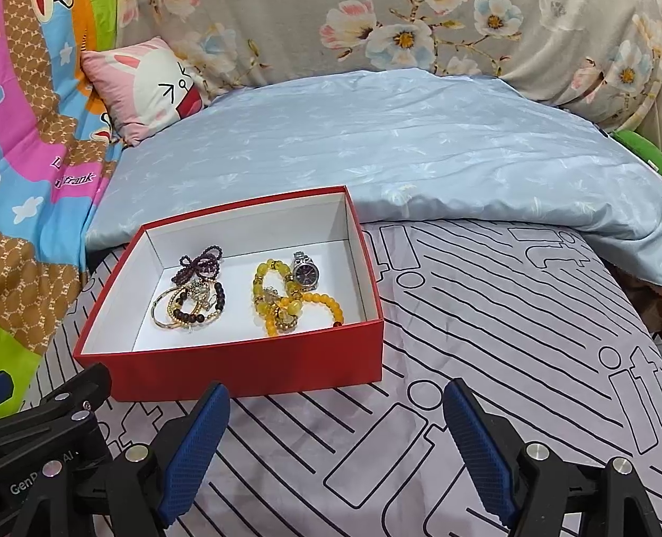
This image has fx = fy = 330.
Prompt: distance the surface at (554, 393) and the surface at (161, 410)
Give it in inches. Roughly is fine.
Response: roughly 12 inches

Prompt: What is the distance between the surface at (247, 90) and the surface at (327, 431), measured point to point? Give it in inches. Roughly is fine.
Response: roughly 42 inches

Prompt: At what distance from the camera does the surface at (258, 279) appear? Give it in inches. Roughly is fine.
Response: roughly 12 inches

